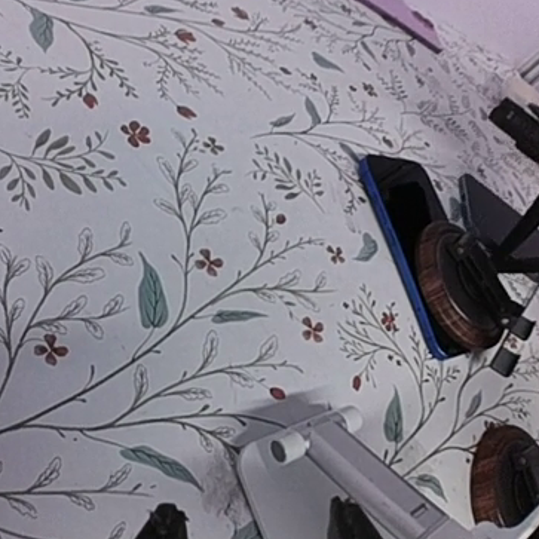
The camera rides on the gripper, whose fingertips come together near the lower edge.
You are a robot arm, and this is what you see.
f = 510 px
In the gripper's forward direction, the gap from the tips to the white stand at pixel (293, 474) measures 0.08 metres.
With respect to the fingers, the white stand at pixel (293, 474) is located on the right.
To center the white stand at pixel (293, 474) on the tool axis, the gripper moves 0.01 metres right and 0.08 metres down.
